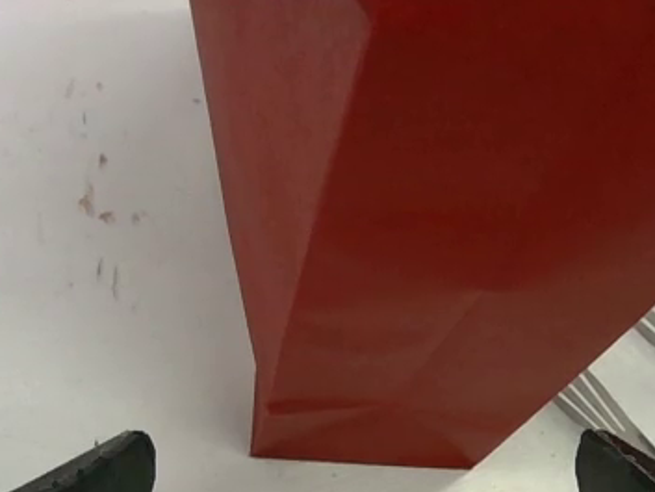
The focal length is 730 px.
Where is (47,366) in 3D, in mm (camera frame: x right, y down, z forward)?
(-131, 57, 352)

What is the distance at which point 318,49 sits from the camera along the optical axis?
179mm

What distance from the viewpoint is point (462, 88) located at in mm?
168

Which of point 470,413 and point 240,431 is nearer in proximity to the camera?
point 470,413

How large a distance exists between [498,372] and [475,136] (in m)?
0.123

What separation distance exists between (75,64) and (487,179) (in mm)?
340

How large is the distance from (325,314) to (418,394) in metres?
0.068

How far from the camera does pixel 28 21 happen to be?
0.470 metres

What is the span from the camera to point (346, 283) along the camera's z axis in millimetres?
229

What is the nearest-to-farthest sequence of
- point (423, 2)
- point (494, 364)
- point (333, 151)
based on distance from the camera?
point (423, 2) → point (333, 151) → point (494, 364)

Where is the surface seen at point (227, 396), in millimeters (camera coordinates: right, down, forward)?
(-49, 74, 357)

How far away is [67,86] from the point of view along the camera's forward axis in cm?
44.8

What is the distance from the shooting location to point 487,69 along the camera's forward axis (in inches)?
6.46

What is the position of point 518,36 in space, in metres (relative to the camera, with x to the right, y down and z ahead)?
(0.041, -0.045, 0.157)

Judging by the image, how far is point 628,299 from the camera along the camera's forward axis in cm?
22.9

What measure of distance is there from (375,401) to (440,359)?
0.043 metres

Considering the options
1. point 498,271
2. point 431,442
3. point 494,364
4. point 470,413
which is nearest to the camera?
point 498,271

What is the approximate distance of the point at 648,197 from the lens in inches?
7.51

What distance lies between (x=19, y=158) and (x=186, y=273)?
0.364 ft

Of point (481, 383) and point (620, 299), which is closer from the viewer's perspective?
point (620, 299)

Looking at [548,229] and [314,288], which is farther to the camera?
[314,288]

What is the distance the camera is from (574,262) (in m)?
0.215

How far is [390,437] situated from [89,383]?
0.472ft
